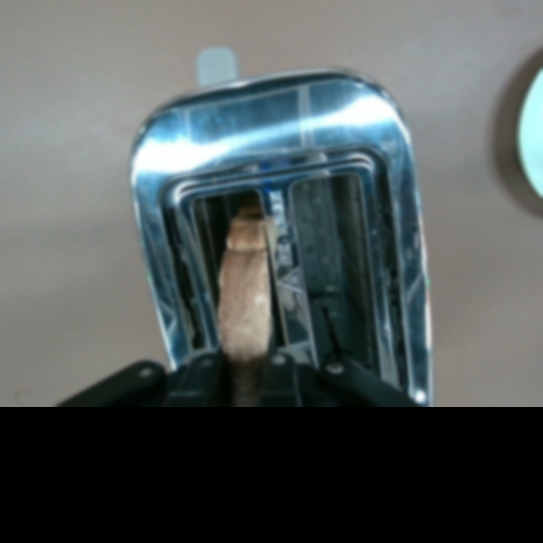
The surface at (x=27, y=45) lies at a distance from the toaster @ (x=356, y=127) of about 0.35 m.
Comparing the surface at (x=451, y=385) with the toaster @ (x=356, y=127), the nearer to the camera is the toaster @ (x=356, y=127).
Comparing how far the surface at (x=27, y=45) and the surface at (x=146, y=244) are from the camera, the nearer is the surface at (x=146, y=244).
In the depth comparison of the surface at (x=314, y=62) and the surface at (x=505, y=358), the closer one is the surface at (x=314, y=62).
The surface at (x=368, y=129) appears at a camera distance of 0.17 m.
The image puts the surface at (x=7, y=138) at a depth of 0.35 m.
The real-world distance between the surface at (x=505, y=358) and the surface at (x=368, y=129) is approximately 0.39 m.
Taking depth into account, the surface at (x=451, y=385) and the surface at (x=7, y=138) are 0.57 m apart.
